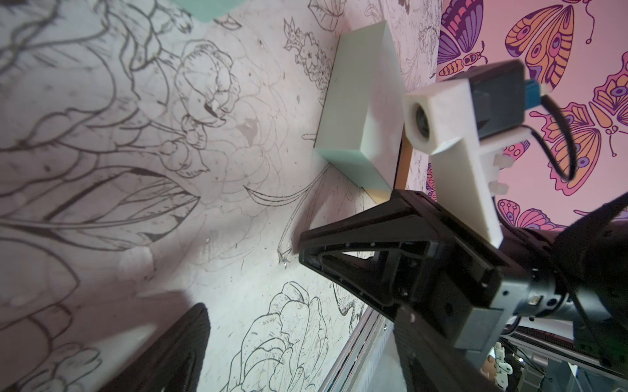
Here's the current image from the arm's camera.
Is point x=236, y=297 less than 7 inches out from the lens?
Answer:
Yes
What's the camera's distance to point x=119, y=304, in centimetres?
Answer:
About 7.8 centimetres from the camera.
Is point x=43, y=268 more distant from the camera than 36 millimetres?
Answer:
Yes
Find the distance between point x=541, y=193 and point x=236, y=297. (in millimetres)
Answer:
approx 737 millimetres
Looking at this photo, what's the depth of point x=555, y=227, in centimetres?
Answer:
About 52.7 centimetres.
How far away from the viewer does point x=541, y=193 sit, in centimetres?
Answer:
It's roughly 52.9 centimetres from the lens.
